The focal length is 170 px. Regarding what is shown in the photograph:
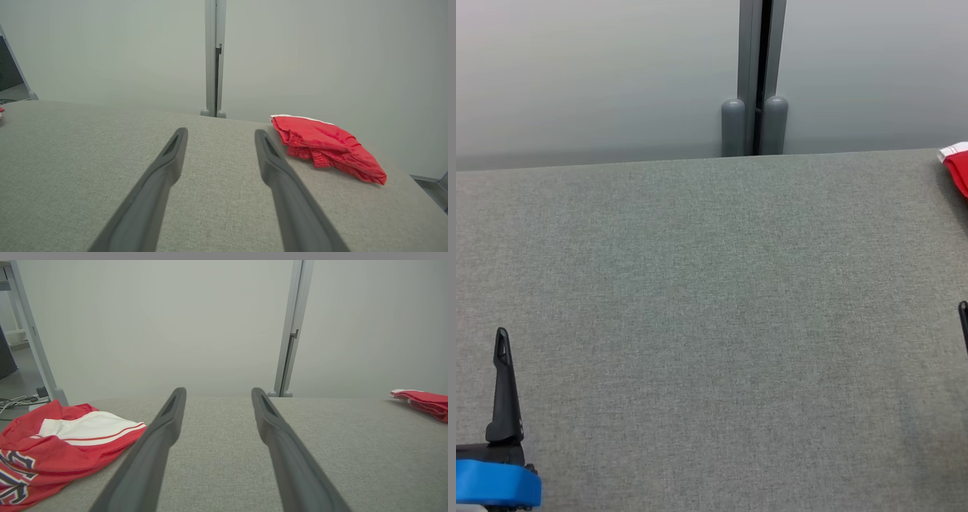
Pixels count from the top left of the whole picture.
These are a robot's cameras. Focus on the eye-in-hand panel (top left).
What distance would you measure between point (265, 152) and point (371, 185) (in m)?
0.274

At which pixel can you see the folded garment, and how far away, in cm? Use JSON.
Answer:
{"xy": [322, 142], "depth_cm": 25.5}

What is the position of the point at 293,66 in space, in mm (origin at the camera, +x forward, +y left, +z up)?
(575, -242, 191)

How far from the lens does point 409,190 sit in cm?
24.8

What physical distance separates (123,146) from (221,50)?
1.495 feet

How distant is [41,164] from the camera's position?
24.9 cm

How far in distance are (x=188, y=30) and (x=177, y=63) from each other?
125mm

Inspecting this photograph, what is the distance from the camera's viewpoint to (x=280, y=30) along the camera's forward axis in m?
0.530

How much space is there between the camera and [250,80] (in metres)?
0.626

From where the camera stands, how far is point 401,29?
46.5 cm

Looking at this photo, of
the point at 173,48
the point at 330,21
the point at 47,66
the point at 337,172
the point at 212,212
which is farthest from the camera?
the point at 47,66

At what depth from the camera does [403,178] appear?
27.1 cm

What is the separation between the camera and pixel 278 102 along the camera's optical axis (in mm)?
646

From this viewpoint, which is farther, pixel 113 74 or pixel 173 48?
pixel 113 74

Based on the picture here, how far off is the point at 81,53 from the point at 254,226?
2.948 ft

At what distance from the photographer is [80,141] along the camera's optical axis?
0.302 m

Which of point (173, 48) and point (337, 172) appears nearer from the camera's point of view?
point (337, 172)

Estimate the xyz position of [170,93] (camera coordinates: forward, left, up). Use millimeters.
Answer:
(709, 216, 125)
